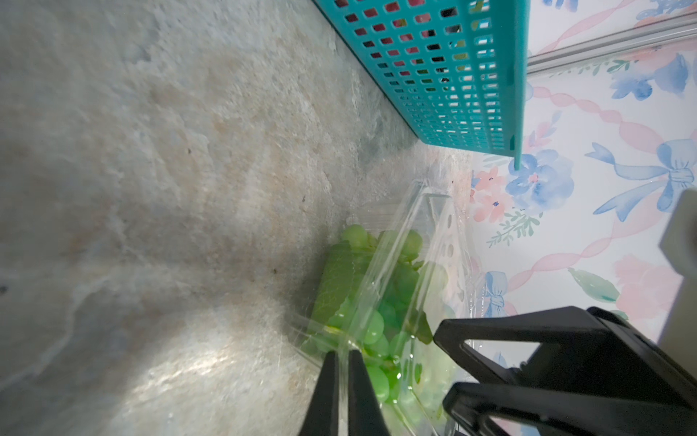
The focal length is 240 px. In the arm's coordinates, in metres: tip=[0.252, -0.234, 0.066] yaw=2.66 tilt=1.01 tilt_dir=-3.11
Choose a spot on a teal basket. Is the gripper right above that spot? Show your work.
Teal basket: pixel (441, 52)
Going straight down, the gripper lands at: (259, 324)
Offset right in the image ≈ 0.083 m
Offset up in the image ≈ 0.146 m
Image right, in the arm's axes = (cos(yaw), sin(yaw)) = (cos(2.66), sin(2.66)) = (-0.886, 0.463)
Image up, in the arm's axes = (-sin(yaw), cos(yaw)) = (-0.463, -0.886)
Move = offset right * image right + offset up * image up = 0.083 * (-0.886, 0.463) + 0.146 * (-0.463, -0.886) = (-0.141, -0.091) m
Target = tip + move = (0.252, -0.234) + (-0.141, -0.091) = (0.111, -0.325) m
Distance to move = sqrt((-0.141)^2 + (-0.091)^2) = 0.168 m
Lined up (within 0.02 m)? 0.168 >= 0.02, so no
